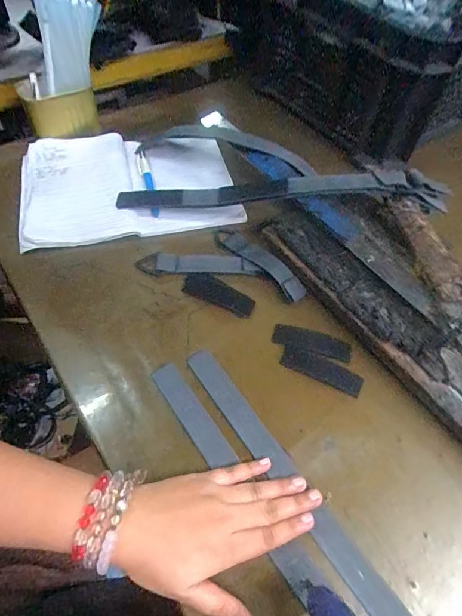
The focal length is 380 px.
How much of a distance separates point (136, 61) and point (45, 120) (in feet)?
0.575

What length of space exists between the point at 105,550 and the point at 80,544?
18 millimetres

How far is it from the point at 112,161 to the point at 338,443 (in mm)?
490

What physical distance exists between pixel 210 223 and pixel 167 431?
28.1cm

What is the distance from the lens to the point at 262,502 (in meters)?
0.309

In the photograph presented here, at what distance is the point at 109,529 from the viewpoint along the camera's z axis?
262 mm

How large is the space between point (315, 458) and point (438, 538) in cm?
11.5

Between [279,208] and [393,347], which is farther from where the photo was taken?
[279,208]

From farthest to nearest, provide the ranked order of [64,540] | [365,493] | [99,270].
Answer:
[99,270] > [365,493] > [64,540]

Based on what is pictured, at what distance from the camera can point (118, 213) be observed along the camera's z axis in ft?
1.644

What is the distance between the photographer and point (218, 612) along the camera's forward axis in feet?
0.871

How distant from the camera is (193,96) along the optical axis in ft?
2.567

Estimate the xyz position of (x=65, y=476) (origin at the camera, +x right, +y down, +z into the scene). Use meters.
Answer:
(-0.125, 0.127, 0.284)

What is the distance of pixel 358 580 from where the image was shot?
0.296m

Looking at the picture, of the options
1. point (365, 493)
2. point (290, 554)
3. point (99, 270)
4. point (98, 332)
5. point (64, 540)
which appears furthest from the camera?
point (99, 270)

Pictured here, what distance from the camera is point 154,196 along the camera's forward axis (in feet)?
1.671

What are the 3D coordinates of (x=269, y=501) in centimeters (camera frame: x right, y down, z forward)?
(3.2, 16.0, 31.1)

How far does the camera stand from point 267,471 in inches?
13.17

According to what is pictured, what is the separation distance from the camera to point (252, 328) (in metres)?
0.428

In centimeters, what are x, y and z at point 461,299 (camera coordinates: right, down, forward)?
(22.2, -0.8, 36.2)

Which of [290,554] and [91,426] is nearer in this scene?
[290,554]

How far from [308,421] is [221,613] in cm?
16.9
